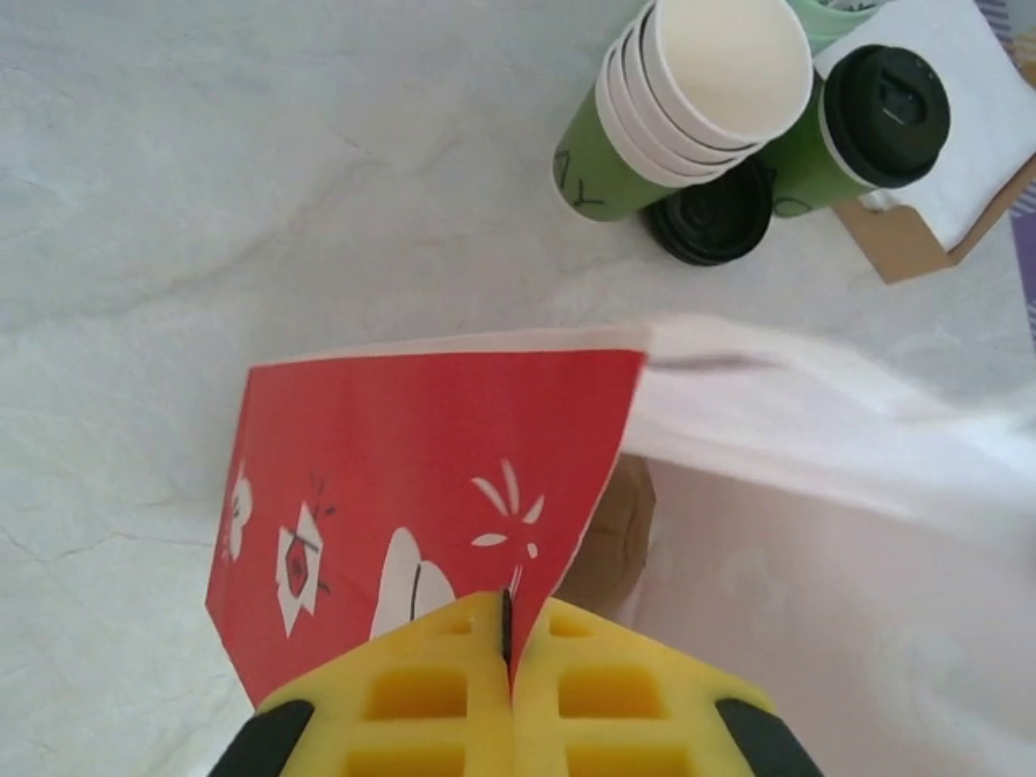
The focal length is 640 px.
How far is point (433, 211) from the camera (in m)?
0.402
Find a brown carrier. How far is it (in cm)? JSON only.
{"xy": [915, 243], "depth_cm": 48.0}
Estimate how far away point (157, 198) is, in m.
0.351
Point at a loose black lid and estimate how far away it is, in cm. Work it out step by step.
Location: (713, 216)
Opposite edges: (661, 245), (771, 197)
Size in the image = sqrt((771 - 661)**2 + (245 - 197)**2) = 120 px
Real size ~ 8.7 cm
Depth = focal length * real size / size in the image = 640 * 8.7 / 120 = 46.4 cm
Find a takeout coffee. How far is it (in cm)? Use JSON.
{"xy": [866, 131], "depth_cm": 36.8}
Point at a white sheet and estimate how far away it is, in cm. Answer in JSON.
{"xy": [972, 97], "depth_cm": 51.5}
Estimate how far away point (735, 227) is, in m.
0.448
